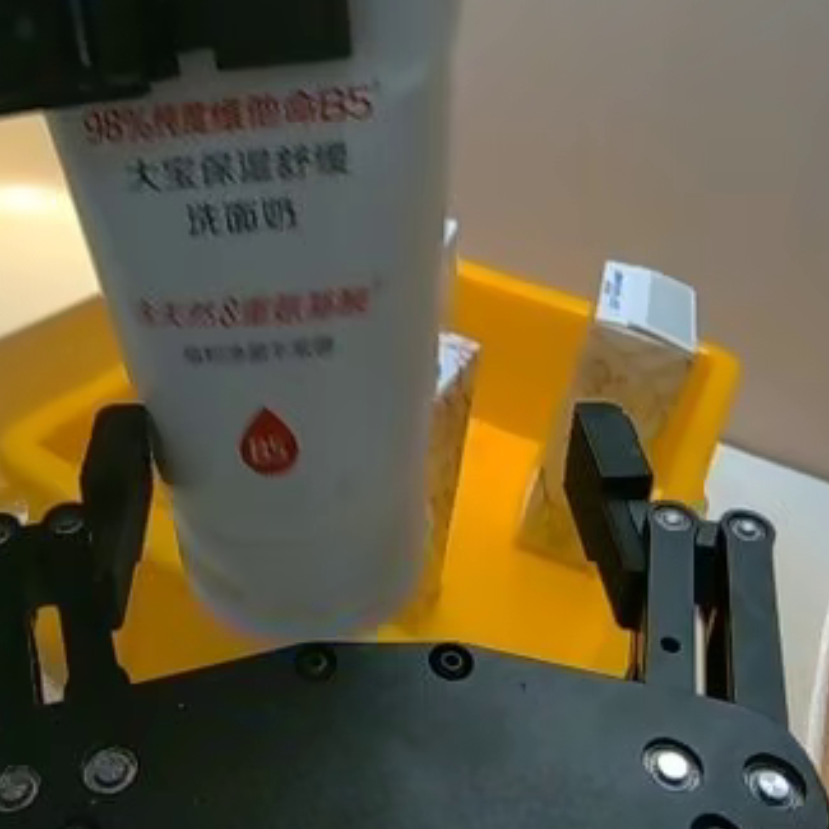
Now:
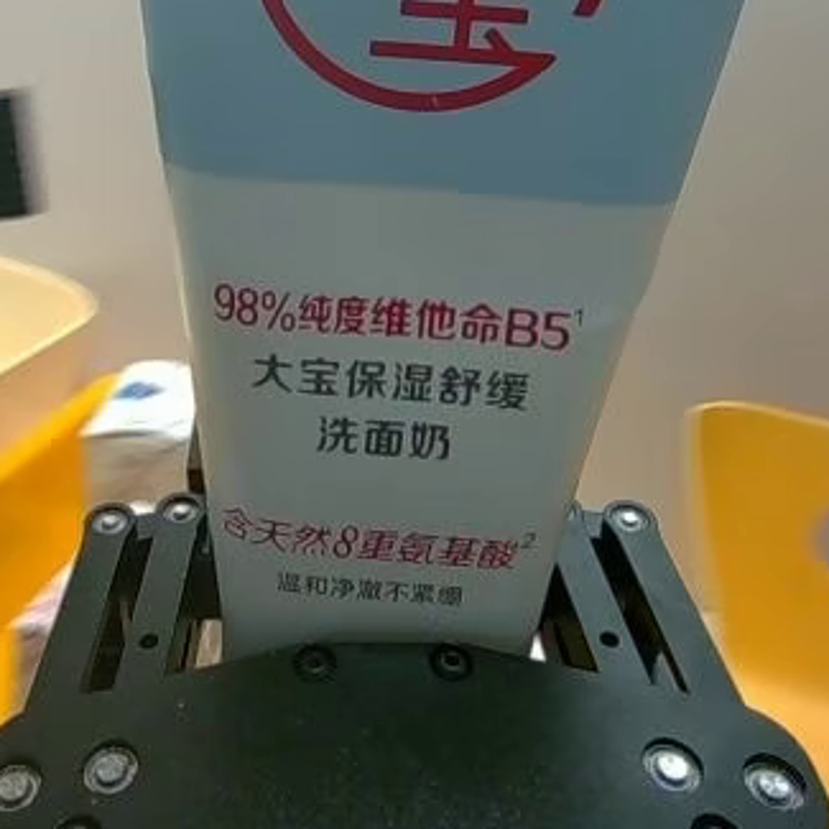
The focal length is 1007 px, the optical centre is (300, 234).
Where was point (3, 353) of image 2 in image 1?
hidden
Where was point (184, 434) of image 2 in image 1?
hidden
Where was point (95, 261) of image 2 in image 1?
hidden
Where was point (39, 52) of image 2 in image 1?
out of view
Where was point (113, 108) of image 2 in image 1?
out of view
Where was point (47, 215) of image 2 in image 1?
hidden
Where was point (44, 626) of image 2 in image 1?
hidden
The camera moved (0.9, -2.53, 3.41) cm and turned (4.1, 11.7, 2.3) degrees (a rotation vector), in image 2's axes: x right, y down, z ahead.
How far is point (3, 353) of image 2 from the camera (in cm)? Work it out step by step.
Match in image 1: hidden, so can't triangulate
Depth: about 52.0 cm
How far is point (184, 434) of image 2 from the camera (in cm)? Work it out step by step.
Match in image 1: hidden, so can't triangulate
Depth: about 31.6 cm
